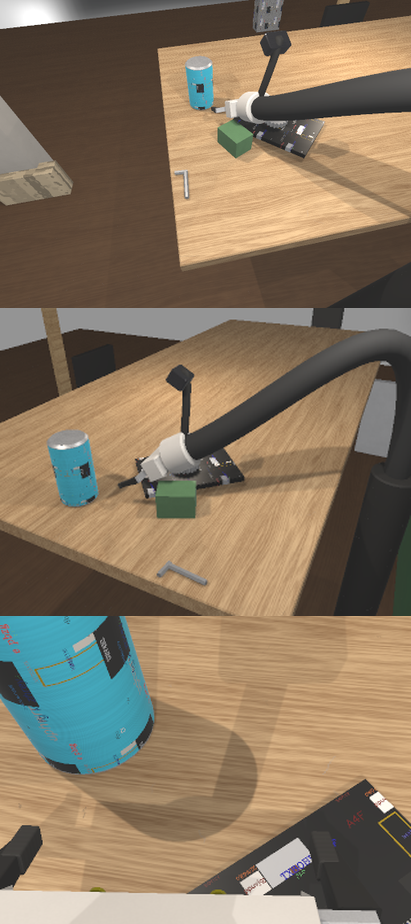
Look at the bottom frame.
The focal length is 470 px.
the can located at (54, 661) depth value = 0.18m
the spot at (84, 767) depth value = 0.24m
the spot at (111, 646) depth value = 0.19m
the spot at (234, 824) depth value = 0.22m
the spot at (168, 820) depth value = 0.23m
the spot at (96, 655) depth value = 0.19m
